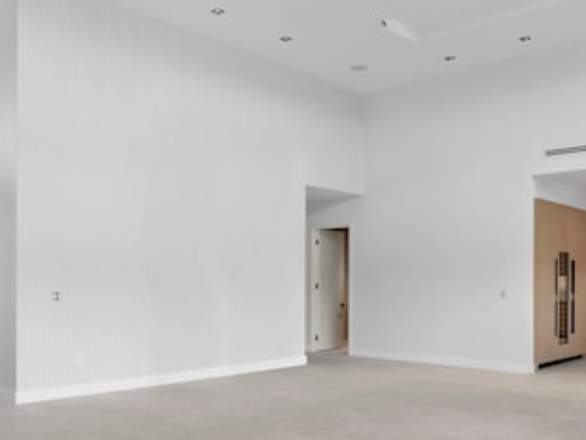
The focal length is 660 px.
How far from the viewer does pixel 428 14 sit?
904 cm

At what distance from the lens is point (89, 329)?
7.80 metres

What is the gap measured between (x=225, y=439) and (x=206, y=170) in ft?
15.7

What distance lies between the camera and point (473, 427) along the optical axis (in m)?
6.13

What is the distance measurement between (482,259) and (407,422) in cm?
518

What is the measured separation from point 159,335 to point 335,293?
17.6 ft

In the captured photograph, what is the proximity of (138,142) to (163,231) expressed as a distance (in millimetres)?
1200

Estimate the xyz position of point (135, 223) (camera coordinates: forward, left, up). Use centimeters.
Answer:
(844, 204, -6)

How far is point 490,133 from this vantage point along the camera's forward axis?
36.2 feet

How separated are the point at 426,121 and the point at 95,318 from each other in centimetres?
676

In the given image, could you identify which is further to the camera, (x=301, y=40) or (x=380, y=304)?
(x=380, y=304)

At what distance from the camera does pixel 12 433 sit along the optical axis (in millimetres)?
5571

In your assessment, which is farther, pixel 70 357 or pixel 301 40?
pixel 301 40

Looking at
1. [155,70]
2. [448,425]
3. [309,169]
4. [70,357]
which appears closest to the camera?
[448,425]

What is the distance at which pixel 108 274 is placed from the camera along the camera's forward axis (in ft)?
26.5

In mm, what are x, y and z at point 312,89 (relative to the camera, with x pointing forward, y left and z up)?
(11473, -311, 2173)

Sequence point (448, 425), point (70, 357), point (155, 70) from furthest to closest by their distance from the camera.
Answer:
point (155, 70) → point (70, 357) → point (448, 425)

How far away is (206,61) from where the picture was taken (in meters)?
9.66

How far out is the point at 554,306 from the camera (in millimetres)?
11100

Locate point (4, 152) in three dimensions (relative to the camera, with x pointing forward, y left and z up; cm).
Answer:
(759, 336, 78)

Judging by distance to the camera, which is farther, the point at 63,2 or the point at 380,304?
the point at 380,304

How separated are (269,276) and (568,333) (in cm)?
538

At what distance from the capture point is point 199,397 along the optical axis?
752 centimetres
